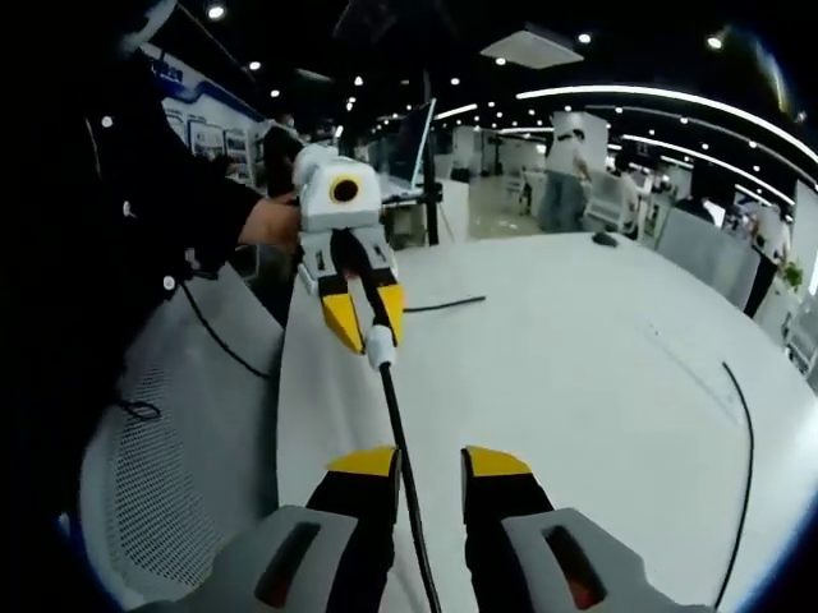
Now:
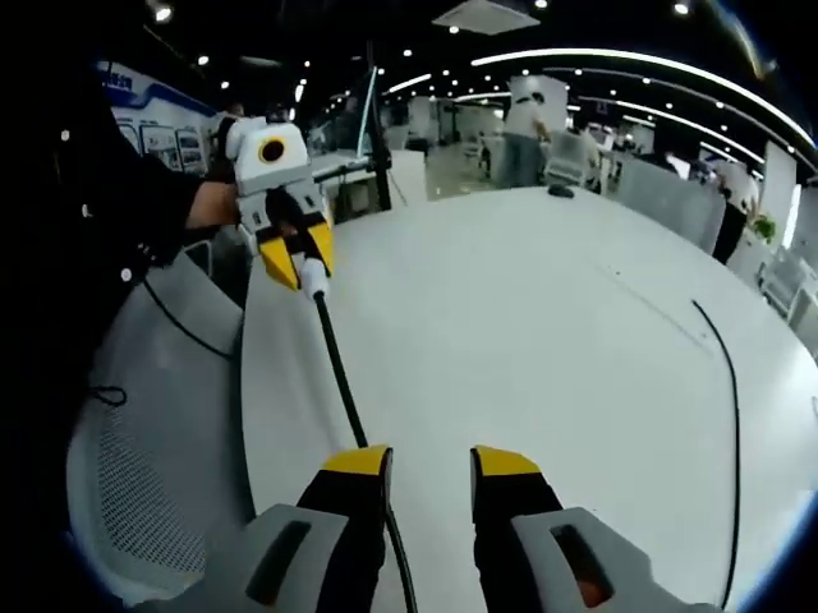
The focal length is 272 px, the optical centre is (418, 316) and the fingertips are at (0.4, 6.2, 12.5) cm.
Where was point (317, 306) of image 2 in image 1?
[381, 374]
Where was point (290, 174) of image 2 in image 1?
[360, 218]
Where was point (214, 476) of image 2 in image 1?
[241, 495]
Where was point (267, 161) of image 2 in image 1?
[338, 201]
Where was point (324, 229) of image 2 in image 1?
[394, 291]
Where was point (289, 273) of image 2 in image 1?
[353, 334]
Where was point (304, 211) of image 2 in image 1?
[373, 265]
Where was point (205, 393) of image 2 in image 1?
[238, 412]
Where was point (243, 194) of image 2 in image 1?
[307, 230]
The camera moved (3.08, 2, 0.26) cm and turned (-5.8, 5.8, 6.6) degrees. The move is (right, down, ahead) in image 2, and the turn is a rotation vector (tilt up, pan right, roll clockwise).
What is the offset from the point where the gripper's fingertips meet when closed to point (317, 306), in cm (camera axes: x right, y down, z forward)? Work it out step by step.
Same point in image 1: (381, 374)
Lens distortion: too large to triangulate
Depth by eye ≈ 17.6 cm
Right of the camera ≈ -6.9 cm
Down from the camera ≈ -0.7 cm
From the fingertips = (right, down, depth) − fingertips = (-6.9, -0.7, 17.6) − (0.4, 6.2, 12.5) = (-7.3, -6.9, 5.1) cm
Between the fingers? no
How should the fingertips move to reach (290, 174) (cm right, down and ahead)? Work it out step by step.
Same point in image 1: (360, 218)
Lens distortion: too large to triangulate
Depth by eye ≈ 22.3 cm
Right of the camera ≈ -12.8 cm
Down from the camera ≈ -14.3 cm
From the fingertips = (right, down, depth) − fingertips = (-12.8, -14.3, 22.3) − (0.4, 6.2, 12.5) = (-13.2, -20.5, 9.8) cm
Between the fingers? no
